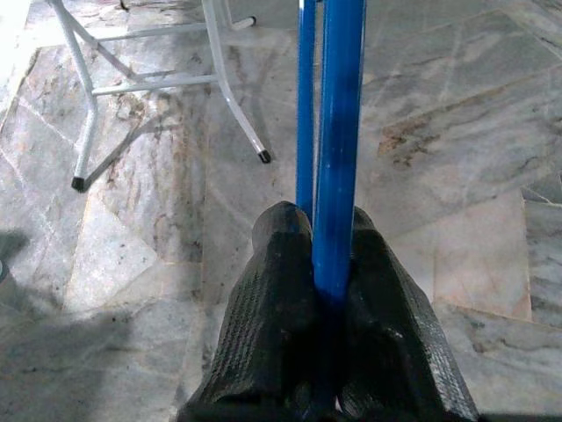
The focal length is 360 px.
Is it the surface at (239,97) or the surface at (470,238) that's closer to the camera? Answer: The surface at (470,238).
What's the spatial distance between the surface at (239,97) and the surface at (488,92)? I need it in centimetres. Answer: 71.0 centimeters.
Measured from the camera, is the surface at (124,104) farther than the surface at (129,195)? Yes or no? Answer: Yes.
From the camera, how far is the surface at (90,226)? I need it in centimetres. Answer: 86.1 centimeters.
Tell me the distance from the viewpoint to the surface at (232,53). I need it in centimetres. Answer: 111.8 centimeters.
Length of the straight line joining the surface at (90,226) and the surface at (232,53)? I need it in centimetres. Answer: 66.4 centimeters.
From the camera's point of view, is the surface at (488,92) more than 54 centimeters away? Yes or no? Answer: Yes.
